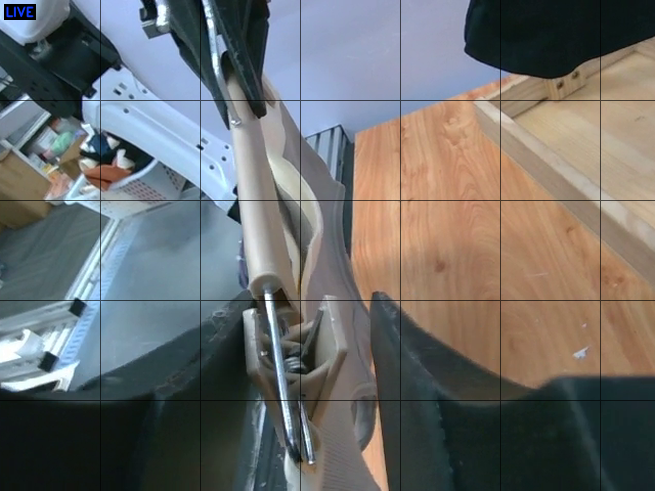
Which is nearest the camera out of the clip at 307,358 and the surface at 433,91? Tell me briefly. The clip at 307,358 is nearer the lens.
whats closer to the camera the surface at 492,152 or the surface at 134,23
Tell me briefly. The surface at 492,152, it seems.
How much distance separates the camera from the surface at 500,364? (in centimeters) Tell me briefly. I'd say 40.6 centimeters.
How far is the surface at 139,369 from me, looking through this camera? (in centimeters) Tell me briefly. Approximately 8.2 centimeters.
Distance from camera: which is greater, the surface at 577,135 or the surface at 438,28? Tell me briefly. That's the surface at 438,28.
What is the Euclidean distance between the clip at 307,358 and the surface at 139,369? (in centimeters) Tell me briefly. Looks like 6.0 centimeters.
